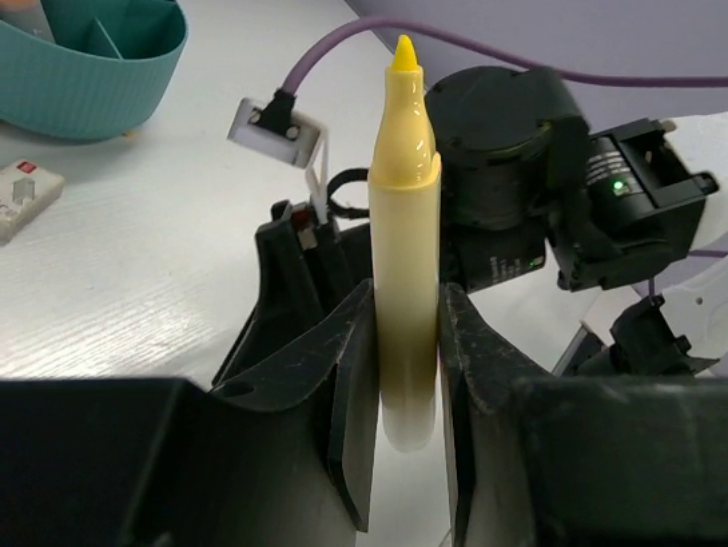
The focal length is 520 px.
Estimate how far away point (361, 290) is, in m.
0.130
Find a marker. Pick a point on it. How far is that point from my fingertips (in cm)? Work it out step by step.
Where the fingertips would meet: at (410, 290), depth ≈ 14.9 cm
Marker: at (405, 169), depth ≈ 10.1 cm
Forward = object depth - fingertip depth = 10.1 - 14.9 = -4.8 cm
Right of the fingertips ≈ 0.1 cm
Down from the fingertips ≈ -2.9 cm
Distance = sqrt(forward^2 + right^2 + down^2) = sqrt((-4.8)^2 + 0.1^2 + (-2.9)^2) = 5.6 cm
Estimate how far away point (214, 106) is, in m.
0.510
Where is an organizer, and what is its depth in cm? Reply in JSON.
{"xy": [90, 86], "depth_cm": 34.2}
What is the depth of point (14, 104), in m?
0.340
